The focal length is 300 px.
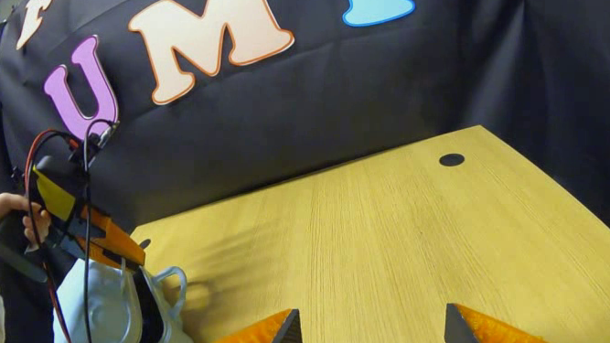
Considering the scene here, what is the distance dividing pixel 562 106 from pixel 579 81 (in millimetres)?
104

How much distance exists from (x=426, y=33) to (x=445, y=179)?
396mm

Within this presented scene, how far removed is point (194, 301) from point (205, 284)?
4.9 centimetres

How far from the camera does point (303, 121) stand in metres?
0.71

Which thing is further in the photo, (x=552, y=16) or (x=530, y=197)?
(x=552, y=16)

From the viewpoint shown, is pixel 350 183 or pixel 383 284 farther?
pixel 350 183

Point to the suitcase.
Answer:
(100, 315)

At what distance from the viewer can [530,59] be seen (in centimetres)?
55.0

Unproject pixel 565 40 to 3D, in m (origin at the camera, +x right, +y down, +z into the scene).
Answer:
(0.594, -0.392, 0.434)

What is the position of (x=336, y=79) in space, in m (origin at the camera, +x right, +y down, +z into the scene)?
(0.064, -0.244, 0.653)

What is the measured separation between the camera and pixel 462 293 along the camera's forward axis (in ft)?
0.97

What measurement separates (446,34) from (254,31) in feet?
1.48

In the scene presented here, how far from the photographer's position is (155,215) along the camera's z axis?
0.89 m

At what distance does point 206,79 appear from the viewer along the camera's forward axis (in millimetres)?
666

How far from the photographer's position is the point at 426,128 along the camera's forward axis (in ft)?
2.27

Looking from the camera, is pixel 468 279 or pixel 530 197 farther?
pixel 530 197

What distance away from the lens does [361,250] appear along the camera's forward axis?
17.71 inches

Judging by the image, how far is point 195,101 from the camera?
69.2 cm
